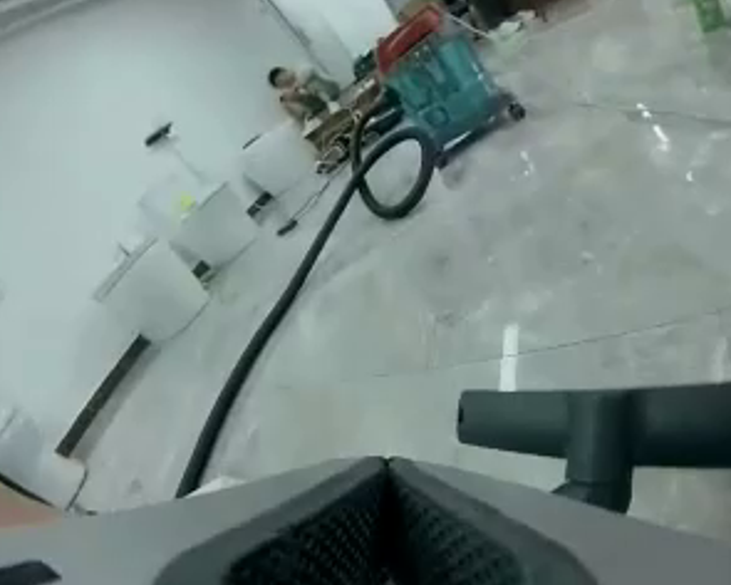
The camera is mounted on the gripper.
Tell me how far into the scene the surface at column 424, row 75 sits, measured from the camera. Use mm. It's roughly 1014mm from the lens.
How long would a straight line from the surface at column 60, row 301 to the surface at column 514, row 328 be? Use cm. They're about 272.4cm apart.
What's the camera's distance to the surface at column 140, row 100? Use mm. Roughly 2714mm.
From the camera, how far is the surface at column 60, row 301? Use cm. It's about 210.0cm away.
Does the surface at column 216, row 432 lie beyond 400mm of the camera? yes
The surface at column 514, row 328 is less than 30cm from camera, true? no
